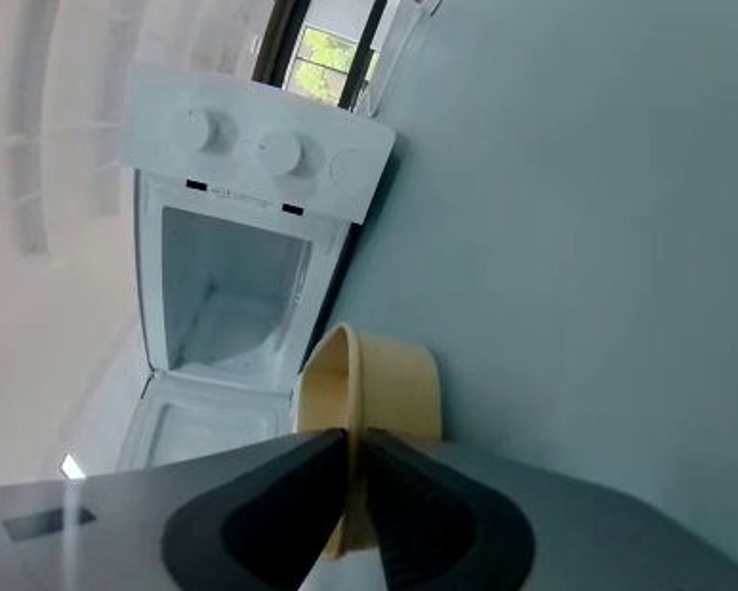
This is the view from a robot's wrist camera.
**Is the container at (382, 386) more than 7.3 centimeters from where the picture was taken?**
yep

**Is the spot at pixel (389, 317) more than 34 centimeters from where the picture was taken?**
nope

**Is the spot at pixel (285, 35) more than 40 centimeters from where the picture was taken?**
yep

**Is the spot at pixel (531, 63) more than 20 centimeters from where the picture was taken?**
nope

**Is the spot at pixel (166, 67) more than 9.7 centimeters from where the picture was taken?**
yep

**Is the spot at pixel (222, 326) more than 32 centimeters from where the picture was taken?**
yep

